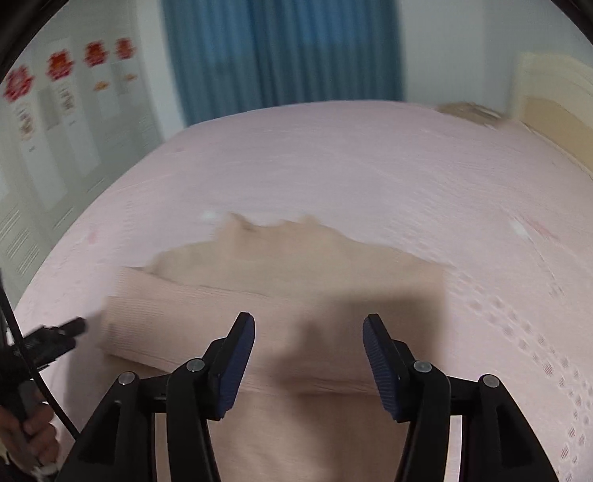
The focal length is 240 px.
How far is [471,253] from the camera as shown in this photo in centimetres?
26.9

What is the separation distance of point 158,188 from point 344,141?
0.54 metres

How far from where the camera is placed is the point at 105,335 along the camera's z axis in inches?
8.78

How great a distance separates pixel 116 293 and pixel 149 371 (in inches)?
5.03

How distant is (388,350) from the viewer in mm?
83

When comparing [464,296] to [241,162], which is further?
[241,162]

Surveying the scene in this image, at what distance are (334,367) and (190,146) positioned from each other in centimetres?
100.0

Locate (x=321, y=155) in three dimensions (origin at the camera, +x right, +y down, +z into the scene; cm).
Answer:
(6.0, -20.9, 56.7)

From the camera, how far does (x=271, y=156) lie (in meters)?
0.60

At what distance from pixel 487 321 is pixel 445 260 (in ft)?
0.32

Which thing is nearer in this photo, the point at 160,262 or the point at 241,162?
the point at 160,262

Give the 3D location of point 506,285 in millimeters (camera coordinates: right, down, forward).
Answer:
(263, 51, 218)

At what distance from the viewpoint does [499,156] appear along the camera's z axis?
20.68 inches

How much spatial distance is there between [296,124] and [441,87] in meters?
1.54

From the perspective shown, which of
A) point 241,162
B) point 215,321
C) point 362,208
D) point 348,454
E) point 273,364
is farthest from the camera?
point 241,162

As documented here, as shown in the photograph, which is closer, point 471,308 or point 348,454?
point 348,454

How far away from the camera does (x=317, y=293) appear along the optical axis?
9.33 inches

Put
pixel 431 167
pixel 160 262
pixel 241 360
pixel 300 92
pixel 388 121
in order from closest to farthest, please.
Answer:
pixel 241 360 < pixel 160 262 < pixel 431 167 < pixel 388 121 < pixel 300 92

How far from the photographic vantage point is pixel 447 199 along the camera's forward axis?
368 mm

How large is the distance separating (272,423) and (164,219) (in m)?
0.43

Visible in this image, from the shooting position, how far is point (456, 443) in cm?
11.2

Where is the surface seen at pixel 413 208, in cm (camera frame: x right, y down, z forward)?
(18.7, -5.4, 35.7)

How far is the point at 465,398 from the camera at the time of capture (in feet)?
0.18
